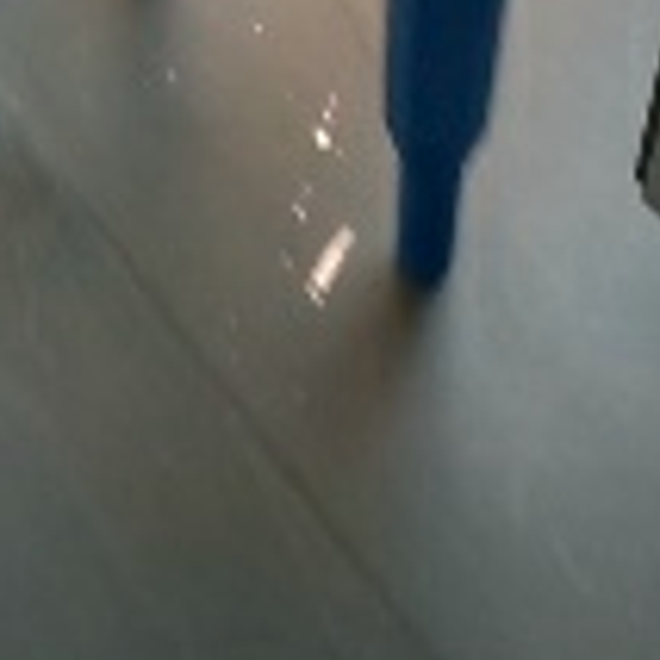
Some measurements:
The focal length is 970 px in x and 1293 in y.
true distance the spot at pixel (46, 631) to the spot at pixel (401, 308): 97 millimetres
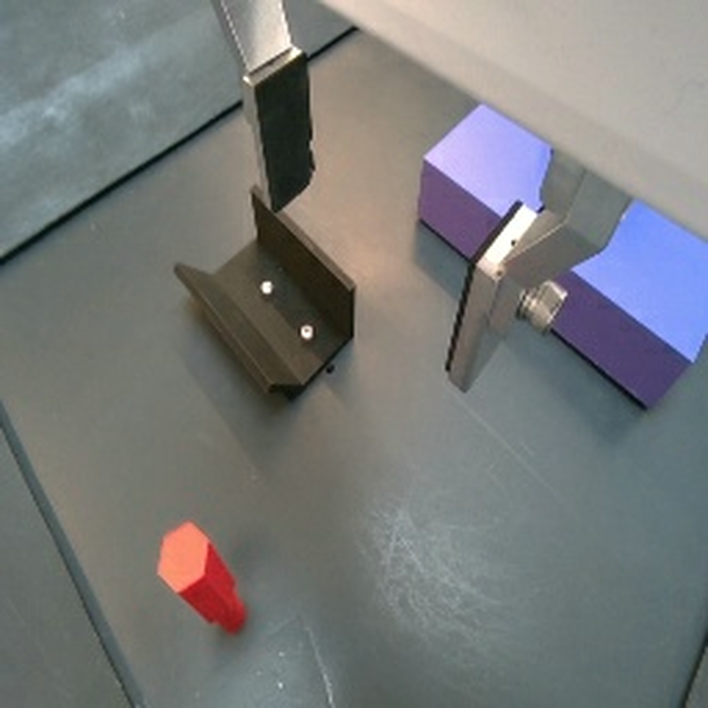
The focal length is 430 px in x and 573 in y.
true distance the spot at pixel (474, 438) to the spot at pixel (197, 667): 218 millimetres
